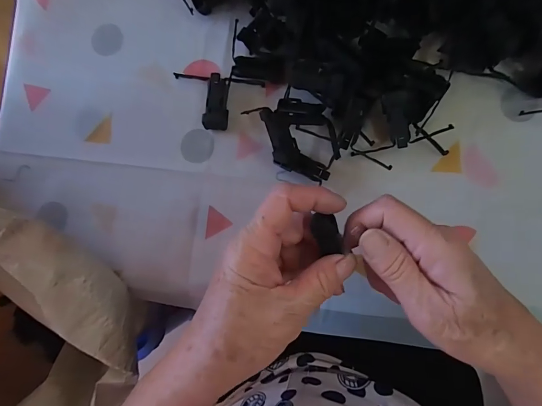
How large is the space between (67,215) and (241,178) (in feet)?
0.541

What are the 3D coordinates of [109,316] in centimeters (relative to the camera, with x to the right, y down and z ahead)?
(-13.3, 9.4, 30.0)

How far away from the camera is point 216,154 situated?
1.068 ft

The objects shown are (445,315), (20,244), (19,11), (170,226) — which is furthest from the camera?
(19,11)

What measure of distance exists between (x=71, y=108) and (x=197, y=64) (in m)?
0.129

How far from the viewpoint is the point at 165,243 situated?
319 mm

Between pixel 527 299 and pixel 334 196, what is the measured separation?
0.651ft

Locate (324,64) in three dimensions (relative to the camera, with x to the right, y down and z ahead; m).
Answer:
(0.045, -0.114, 0.281)

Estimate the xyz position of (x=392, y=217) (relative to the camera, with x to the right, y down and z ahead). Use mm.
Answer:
(73, 9, 202)

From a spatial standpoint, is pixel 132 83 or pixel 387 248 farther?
pixel 132 83

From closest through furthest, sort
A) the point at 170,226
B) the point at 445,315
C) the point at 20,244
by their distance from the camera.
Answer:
the point at 445,315 → the point at 20,244 → the point at 170,226

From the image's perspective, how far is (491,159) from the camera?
28.8cm

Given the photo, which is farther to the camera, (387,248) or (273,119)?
(273,119)

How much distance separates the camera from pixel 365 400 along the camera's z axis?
0.322 metres

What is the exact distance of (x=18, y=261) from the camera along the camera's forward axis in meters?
0.270

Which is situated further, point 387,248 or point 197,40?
point 197,40

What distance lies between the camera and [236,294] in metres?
0.193

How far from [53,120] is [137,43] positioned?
10.9cm

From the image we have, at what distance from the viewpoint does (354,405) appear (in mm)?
306

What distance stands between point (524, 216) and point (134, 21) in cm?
39.9

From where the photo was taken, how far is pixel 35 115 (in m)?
0.348

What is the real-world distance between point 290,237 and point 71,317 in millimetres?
193

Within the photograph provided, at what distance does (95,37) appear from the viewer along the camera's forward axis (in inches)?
13.68
